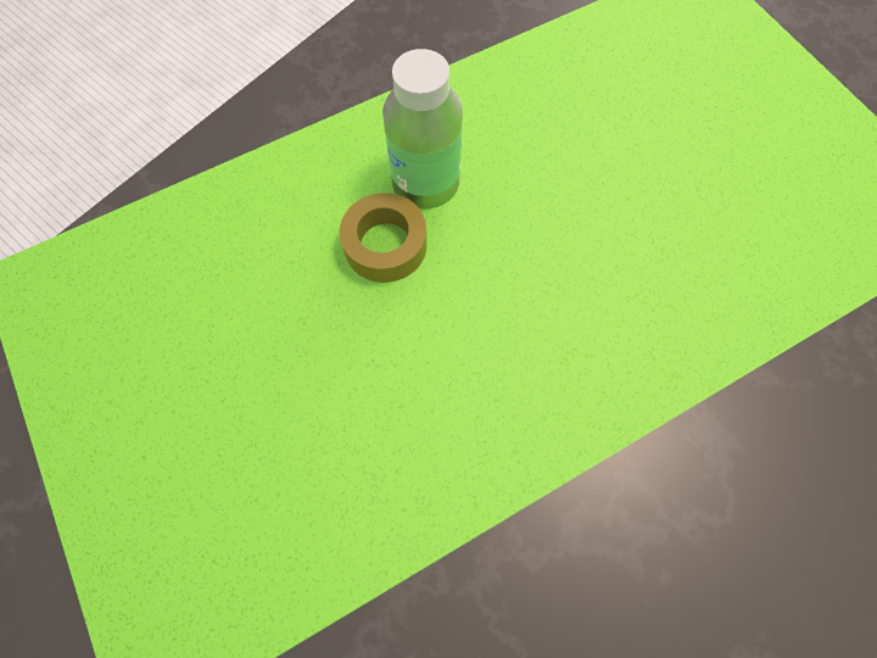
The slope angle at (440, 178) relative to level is 90°.
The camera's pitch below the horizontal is 69°.
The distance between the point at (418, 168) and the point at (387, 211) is 36 millimeters.
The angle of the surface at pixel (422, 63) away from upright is 90°.
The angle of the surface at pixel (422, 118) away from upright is 28°.
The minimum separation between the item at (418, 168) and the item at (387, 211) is 6 millimeters.
